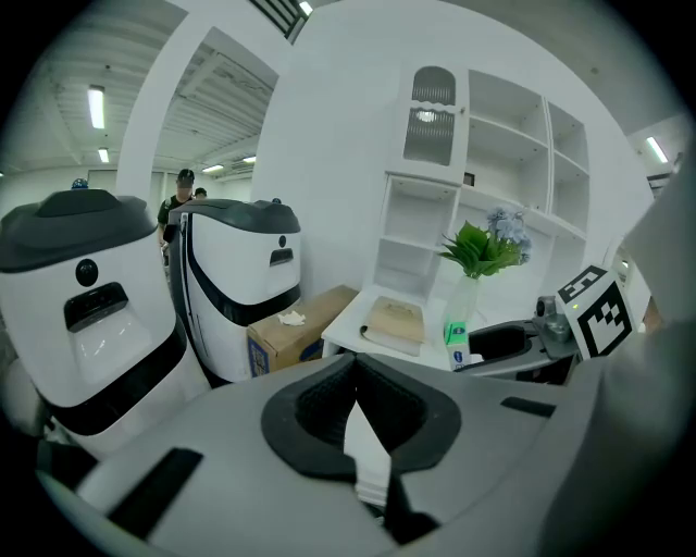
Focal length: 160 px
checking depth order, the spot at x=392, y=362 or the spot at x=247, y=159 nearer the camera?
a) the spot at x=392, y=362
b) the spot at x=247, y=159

a)

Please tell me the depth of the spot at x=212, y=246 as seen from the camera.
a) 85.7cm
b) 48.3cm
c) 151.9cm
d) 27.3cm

b)

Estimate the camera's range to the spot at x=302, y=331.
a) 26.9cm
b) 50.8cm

b)

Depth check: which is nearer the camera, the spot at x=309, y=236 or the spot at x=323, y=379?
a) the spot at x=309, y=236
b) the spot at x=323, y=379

b)

